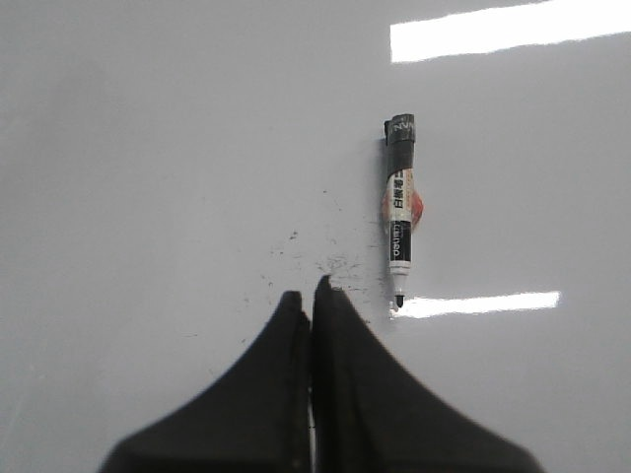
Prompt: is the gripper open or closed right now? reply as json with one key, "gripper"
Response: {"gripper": "closed"}

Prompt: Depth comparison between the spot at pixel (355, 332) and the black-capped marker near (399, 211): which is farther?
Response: the black-capped marker near (399, 211)

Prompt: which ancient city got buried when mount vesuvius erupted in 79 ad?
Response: pompeii was buried by the eruption, along with nearby herculaneum.

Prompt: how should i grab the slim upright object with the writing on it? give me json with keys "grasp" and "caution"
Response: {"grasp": "pinch it gently across the middle of its body, from the left and right sides", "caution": "keep clear of the inky tip at the bottom and don't press hard into the surface behind it"}

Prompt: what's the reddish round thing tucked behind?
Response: behind the marker

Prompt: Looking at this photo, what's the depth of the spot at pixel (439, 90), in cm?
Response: 38.3 centimeters

